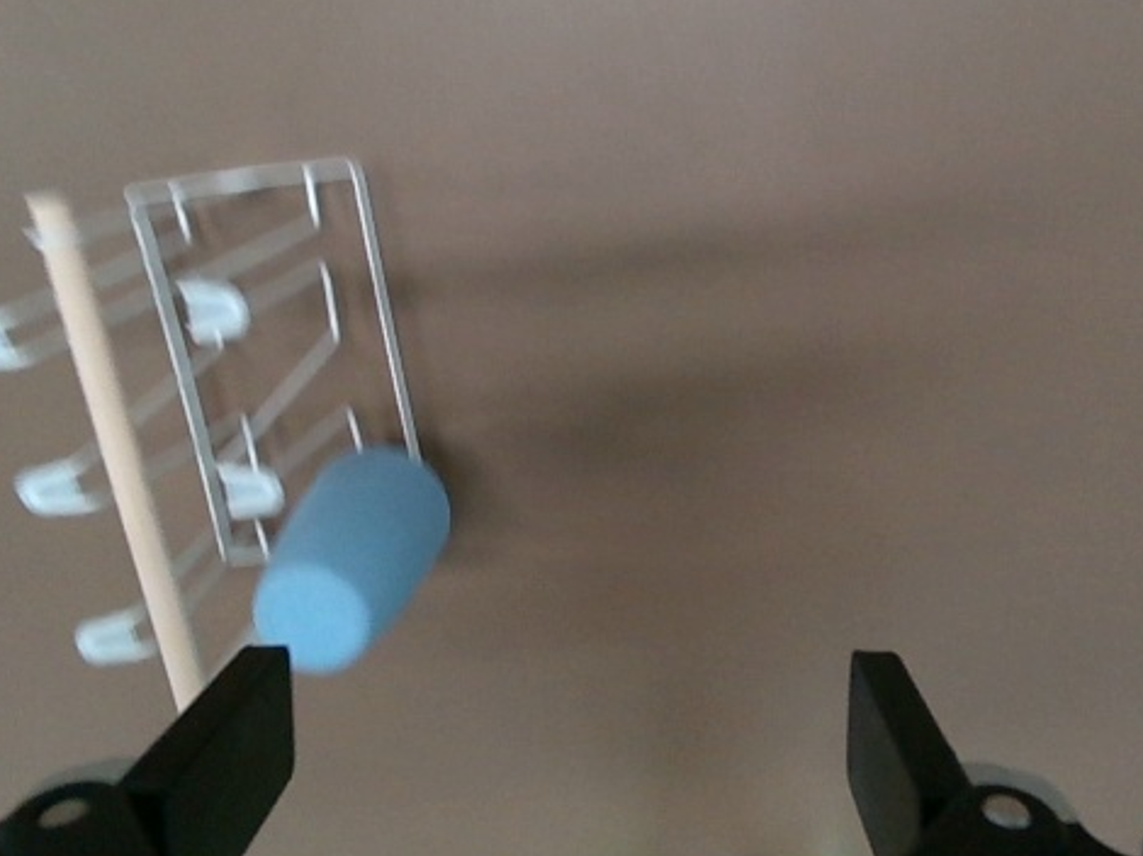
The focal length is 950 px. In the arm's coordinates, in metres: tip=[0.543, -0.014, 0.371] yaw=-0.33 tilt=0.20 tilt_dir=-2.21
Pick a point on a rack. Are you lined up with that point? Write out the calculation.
Rack: at (266, 336)
Going straight down, the gripper lands at: (655, 239)
Offset right in the image: about -0.225 m
Offset up in the image: about -0.053 m
Image right, in the arm's axes = (cos(yaw), sin(yaw)) = (cos(-0.33), sin(-0.33)) = (0.946, -0.324)
Image up, in the arm's axes = (-sin(yaw), cos(yaw)) = (0.324, 0.946)
Move = offset right * image right + offset up * image up = -0.225 * (0.946, -0.324) + (-0.053) * (0.324, 0.946) = (-0.230, 0.023) m
New position = tip + move = (0.543, -0.014) + (-0.230, 0.023) = (0.313, 0.009) m
Length of the move = sqrt((-0.230)^2 + 0.023^2) = 0.231 m
Lined up (within 0.02 m)? 0.231 >= 0.02, so no
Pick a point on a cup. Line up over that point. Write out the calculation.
Cup: at (353, 558)
Going straight down, the gripper lands at: (655, 239)
Offset right in the image: about -0.137 m
Offset up in the image: about -0.120 m
Image right, in the arm's axes = (cos(yaw), sin(yaw)) = (cos(-0.33), sin(-0.33)) = (0.946, -0.324)
Image up, in the arm's axes = (-sin(yaw), cos(yaw)) = (0.324, 0.946)
Move = offset right * image right + offset up * image up = -0.137 * (0.946, -0.324) + (-0.120) * (0.324, 0.946) = (-0.168, -0.069) m
New position = tip + move = (0.543, -0.014) + (-0.168, -0.069) = (0.375, -0.083) m
Length of the move = sqrt((-0.168)^2 + (-0.069)^2) = 0.182 m
Lined up before the move (within 0.02 m)? 0.182 >= 0.02, so no
